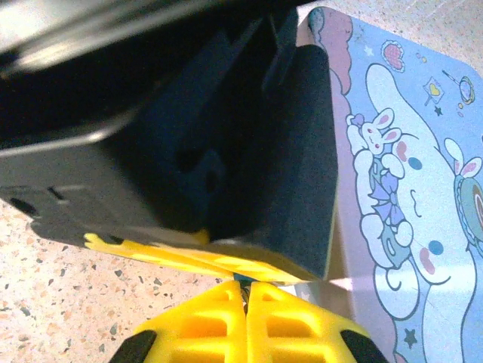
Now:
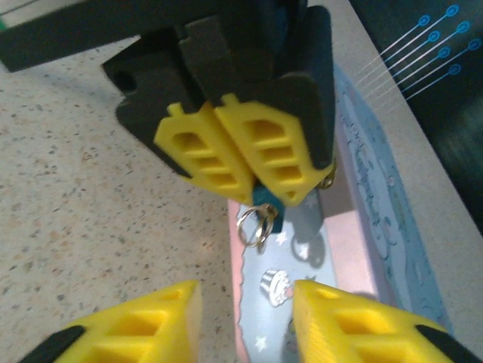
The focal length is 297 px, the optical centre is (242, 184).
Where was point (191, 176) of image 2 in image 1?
moved
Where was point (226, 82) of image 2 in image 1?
moved
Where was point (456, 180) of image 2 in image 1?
out of view
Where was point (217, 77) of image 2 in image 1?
moved
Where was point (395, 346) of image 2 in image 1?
on the gripper
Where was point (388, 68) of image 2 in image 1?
out of view
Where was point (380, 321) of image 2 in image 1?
on the gripper
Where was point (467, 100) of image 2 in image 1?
out of view
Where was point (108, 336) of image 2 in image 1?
on the gripper
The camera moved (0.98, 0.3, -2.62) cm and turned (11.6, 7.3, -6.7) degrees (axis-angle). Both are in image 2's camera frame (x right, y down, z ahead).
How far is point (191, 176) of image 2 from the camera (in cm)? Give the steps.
In image 1: it moved, so can't triangulate
Estimated depth ≈ 10.6 cm
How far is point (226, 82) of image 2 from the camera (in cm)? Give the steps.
In image 1: it moved, so can't triangulate
Estimated depth ≈ 6.3 cm
